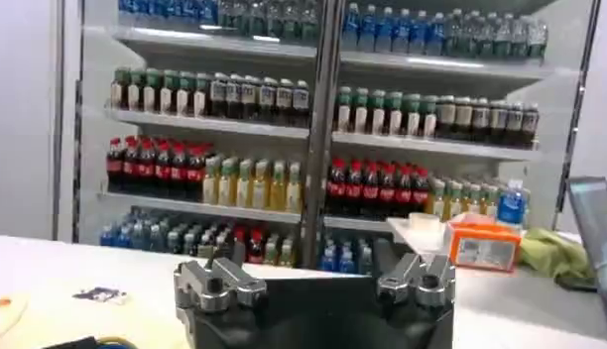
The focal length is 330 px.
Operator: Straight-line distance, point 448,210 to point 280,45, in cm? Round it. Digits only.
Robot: 101
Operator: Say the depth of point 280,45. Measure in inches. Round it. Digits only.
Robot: 56
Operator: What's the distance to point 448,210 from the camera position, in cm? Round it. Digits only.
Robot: 139
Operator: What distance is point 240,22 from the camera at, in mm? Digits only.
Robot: 1420
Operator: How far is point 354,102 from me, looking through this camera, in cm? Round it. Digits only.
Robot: 142
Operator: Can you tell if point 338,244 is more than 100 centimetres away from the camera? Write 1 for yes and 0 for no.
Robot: 1
